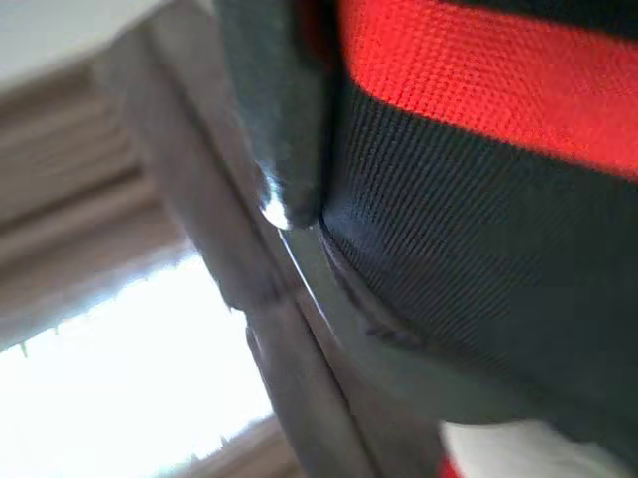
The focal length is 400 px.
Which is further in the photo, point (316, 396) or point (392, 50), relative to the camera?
point (316, 396)

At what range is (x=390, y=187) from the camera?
6.2 centimetres

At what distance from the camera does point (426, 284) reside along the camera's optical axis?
2.81 inches

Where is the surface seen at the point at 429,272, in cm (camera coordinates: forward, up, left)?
(6.9, -0.6, -1.9)

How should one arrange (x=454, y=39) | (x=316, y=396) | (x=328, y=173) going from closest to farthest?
1. (x=454, y=39)
2. (x=328, y=173)
3. (x=316, y=396)

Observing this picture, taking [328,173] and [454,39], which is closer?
[454,39]

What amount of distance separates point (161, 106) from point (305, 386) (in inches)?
27.82

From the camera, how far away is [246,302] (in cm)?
90.2

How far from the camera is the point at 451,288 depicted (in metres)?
0.07

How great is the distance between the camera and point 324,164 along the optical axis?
0.223 ft

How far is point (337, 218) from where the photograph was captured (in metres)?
0.07

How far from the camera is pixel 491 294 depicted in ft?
0.22

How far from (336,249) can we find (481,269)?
0.092 ft

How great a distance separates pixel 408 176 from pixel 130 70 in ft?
3.40

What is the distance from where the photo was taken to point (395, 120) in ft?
0.18

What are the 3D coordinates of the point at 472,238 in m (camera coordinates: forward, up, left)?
(0.062, 0.000, -0.024)

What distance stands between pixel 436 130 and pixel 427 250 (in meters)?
0.02

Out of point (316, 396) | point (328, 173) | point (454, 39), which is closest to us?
point (454, 39)

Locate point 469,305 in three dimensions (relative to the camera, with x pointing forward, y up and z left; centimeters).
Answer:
(7.1, -1.2, -2.7)

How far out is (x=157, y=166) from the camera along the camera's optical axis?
91.6cm

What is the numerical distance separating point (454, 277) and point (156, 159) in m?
0.95

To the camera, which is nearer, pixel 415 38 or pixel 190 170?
pixel 415 38
